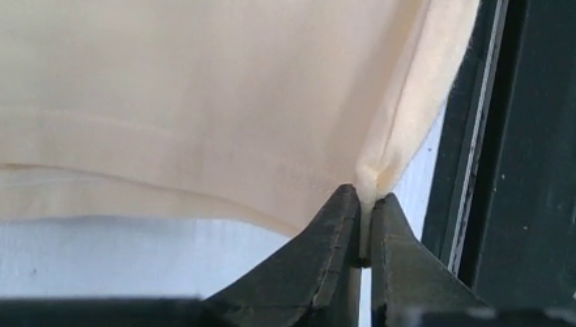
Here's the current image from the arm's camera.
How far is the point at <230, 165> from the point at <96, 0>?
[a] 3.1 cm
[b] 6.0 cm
b

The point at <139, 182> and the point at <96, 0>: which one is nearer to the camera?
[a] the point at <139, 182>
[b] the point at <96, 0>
b

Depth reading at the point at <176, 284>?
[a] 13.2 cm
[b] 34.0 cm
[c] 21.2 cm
c

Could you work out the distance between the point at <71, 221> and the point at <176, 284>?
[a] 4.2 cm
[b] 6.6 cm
a

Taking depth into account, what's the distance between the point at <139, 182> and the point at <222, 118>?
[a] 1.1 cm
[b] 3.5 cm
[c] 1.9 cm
b

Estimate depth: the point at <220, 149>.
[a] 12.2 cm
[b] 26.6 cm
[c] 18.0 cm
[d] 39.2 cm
c

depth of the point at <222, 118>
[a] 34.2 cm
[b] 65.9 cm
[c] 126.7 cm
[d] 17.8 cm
d

